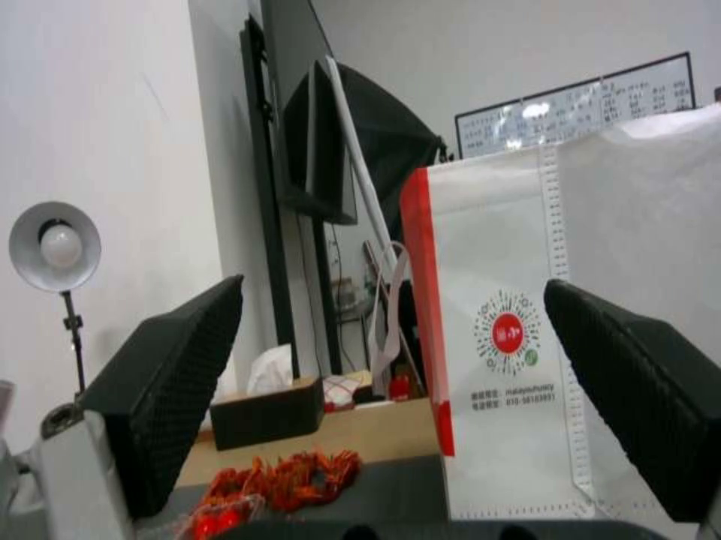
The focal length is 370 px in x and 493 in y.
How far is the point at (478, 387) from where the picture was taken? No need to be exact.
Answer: 10 in
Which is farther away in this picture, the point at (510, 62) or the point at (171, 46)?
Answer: the point at (510, 62)
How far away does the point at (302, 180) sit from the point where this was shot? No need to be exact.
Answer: 35 in
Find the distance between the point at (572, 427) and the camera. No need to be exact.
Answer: 10 in
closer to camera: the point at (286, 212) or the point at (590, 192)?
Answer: the point at (590, 192)
